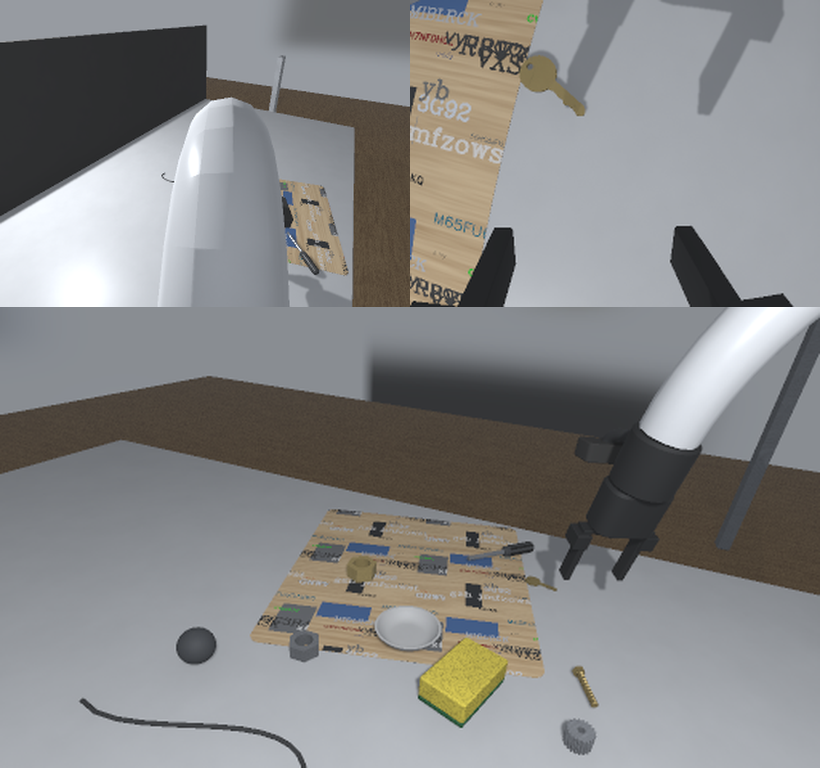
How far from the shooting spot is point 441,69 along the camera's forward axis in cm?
19.5

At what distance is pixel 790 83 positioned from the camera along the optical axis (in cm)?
21.2

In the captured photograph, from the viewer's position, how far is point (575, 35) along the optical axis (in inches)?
7.92

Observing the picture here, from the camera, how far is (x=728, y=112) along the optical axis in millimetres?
210

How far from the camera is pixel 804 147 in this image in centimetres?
21.4

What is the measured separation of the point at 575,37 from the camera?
0.201 m

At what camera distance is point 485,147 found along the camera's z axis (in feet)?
0.652

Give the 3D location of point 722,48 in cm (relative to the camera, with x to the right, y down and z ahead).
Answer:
(7.0, -6.7, 20.8)

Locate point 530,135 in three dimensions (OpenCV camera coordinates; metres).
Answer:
(-0.050, -0.011, 0.201)

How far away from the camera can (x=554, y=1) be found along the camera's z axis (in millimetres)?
199

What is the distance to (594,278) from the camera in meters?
0.207

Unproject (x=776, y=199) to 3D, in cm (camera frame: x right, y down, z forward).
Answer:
(10.9, 3.0, 21.4)
